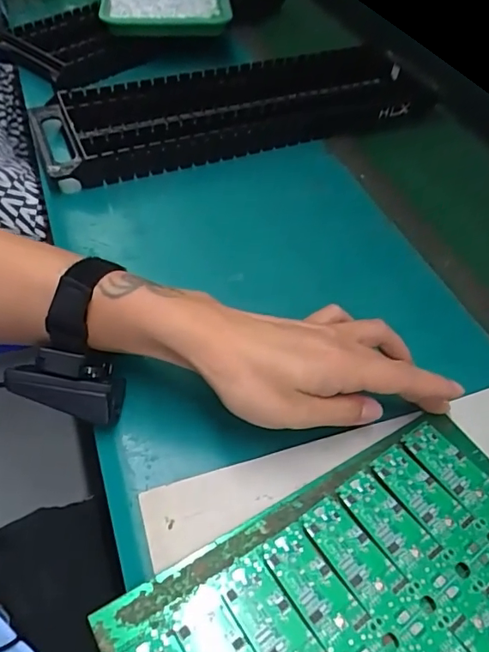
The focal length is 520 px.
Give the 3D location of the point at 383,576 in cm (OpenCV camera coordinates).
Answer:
(7.5, 13.6, 28.2)

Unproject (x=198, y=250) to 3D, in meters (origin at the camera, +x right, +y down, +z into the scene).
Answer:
(-0.044, -0.073, 0.500)

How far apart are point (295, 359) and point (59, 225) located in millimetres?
280

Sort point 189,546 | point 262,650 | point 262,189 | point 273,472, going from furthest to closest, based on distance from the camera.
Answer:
point 262,189
point 273,472
point 189,546
point 262,650

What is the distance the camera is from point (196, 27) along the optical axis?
24.91 inches

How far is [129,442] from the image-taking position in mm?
336

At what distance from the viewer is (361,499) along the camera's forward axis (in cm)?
30.8

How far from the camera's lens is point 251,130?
535 mm

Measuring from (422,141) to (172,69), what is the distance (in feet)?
1.042

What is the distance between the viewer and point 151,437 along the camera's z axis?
341 millimetres

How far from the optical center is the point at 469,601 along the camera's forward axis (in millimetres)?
275

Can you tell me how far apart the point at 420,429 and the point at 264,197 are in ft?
0.921

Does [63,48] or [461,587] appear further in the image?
[63,48]

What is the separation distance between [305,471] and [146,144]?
1.115 feet

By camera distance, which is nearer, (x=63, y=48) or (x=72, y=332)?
(x=72, y=332)

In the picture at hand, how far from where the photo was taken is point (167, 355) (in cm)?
31.0

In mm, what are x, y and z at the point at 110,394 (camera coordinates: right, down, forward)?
(-83, 42, 320)

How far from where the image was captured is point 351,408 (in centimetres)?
31.6

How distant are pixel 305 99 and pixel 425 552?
1.709 feet

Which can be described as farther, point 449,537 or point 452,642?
point 449,537

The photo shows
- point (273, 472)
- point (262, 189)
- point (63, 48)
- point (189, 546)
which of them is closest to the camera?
point (189, 546)

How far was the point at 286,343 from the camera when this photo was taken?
300 millimetres

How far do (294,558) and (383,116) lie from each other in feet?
1.671
